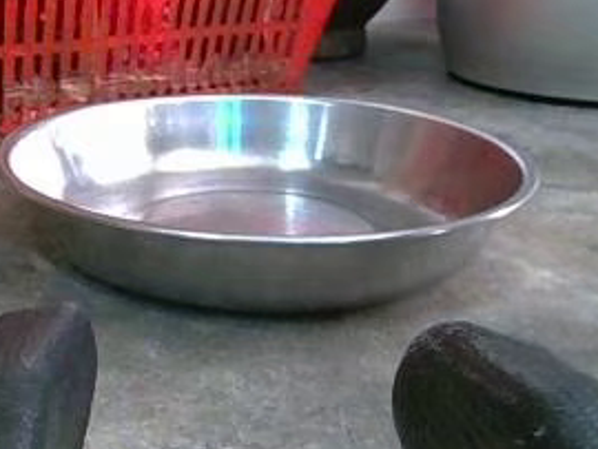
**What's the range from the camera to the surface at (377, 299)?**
24.6 cm

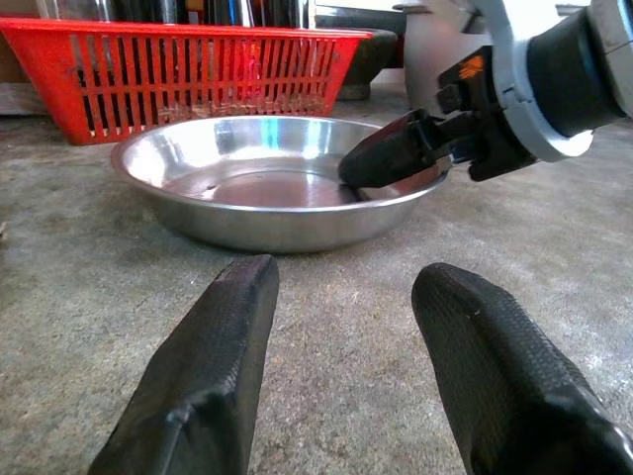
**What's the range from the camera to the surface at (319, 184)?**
25.0 cm

